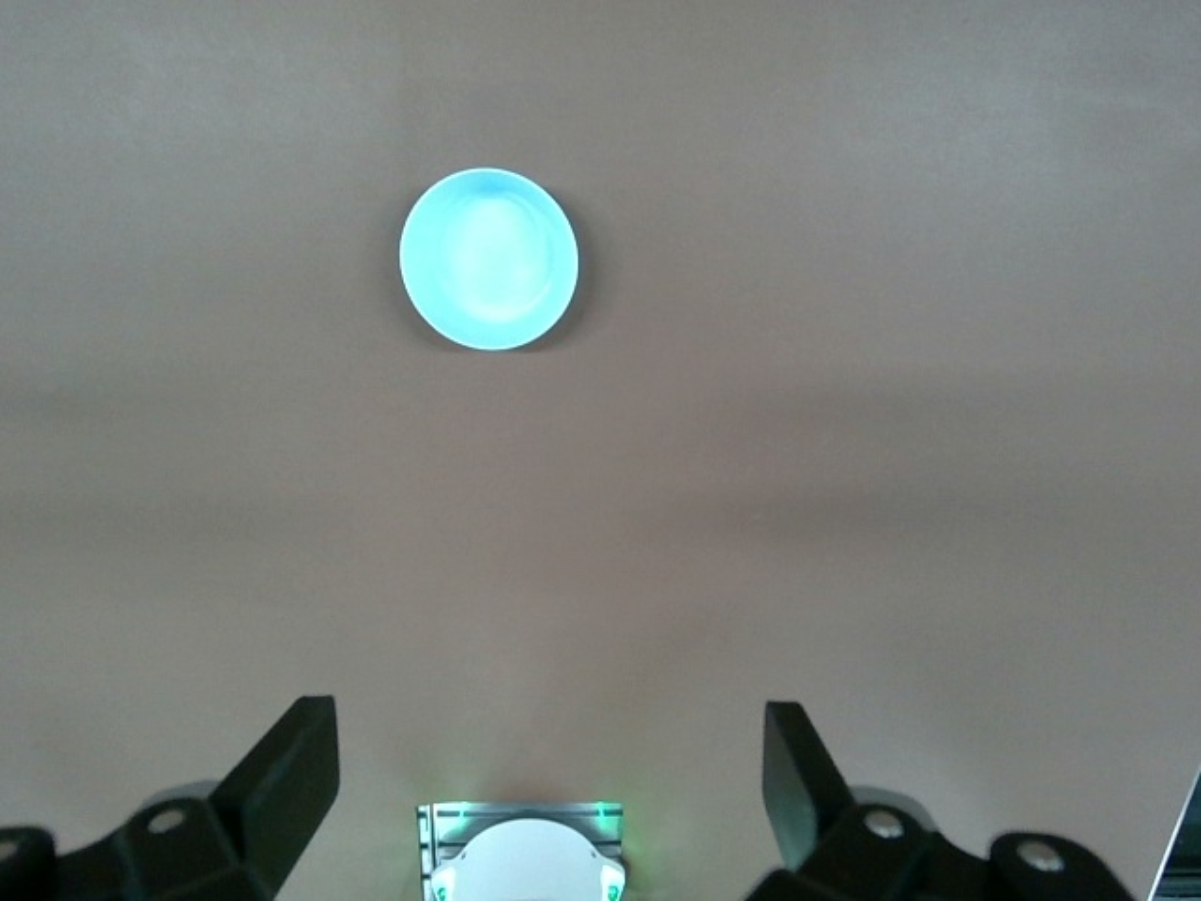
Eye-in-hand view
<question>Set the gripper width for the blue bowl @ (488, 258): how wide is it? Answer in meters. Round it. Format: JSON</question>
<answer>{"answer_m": 0.12}</answer>
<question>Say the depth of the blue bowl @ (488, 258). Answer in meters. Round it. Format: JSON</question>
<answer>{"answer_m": 0.53}</answer>
